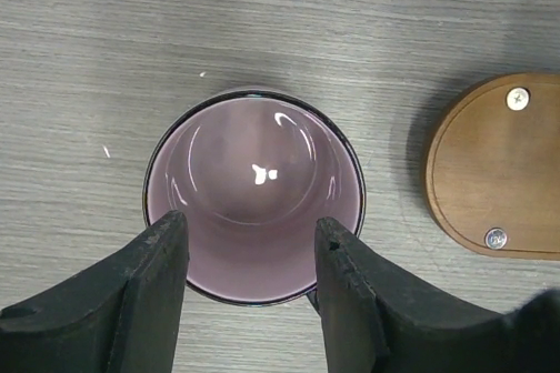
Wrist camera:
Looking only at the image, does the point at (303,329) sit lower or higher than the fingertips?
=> Lower
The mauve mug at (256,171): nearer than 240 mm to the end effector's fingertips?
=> Yep
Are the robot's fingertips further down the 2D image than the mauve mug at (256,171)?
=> Yep
